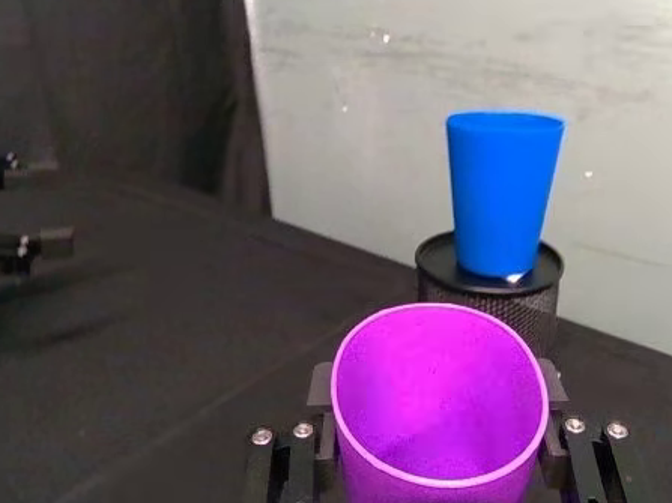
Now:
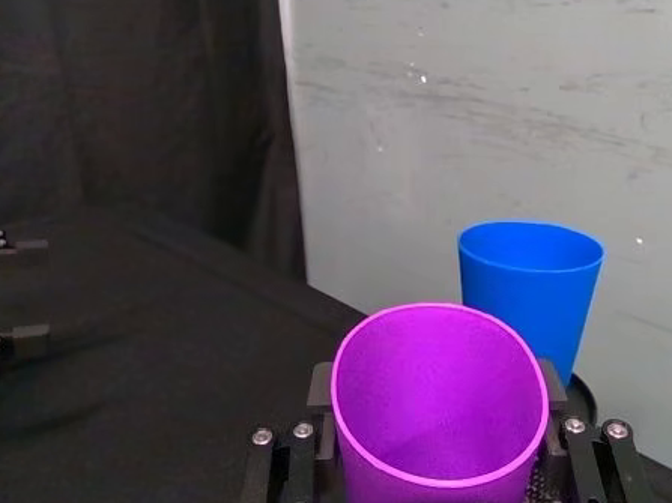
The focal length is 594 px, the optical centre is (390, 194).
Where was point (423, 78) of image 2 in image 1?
[385, 38]
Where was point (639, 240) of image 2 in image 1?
[589, 174]
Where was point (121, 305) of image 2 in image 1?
[112, 245]
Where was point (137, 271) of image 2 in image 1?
[122, 219]
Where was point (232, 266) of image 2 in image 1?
[214, 212]
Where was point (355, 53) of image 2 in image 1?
[319, 17]
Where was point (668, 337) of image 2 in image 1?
[616, 259]
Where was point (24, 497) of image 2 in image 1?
[56, 386]
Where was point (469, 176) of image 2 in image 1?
[432, 128]
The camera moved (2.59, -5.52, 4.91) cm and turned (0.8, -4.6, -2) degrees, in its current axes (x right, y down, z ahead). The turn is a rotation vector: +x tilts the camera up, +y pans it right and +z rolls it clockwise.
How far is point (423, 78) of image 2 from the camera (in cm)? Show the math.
Match in image 1: (385, 38)
Lens distortion: small
With the camera's turn undone = (385, 38) rotated by (-0.8, 4.6, 2) degrees = (438, 47)
Parallax in y = 47 - 78 = -31 px
Pixels from centre = 47 - 194 = -147 px
Depth = (focal length * move down - pixels from centre * move ahead) / parallax = (594 * (-5.52) - (-147) * 4.91) / (-31) = (-3278.88 - (-721.77)) / (-31) = -2557.11 / (-31) = 82.5 cm
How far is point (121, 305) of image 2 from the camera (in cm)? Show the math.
Match in image 1: (112, 245)
Lens distortion: small
With the camera's turn undone = (112, 245) rotated by (-0.8, 4.6, 2) degrees = (166, 243)
Parallax in y = 243 - 305 = -62 px
Pixels from centre = 243 - 194 = 49 px
Depth = (focal length * move down - pixels from centre * move ahead) / parallax = (594 * (-5.52) - 49 * 4.91) / (-62) = (-3278.88 - 240.59) / (-62) = -3519.47 / (-62) = 56.8 cm
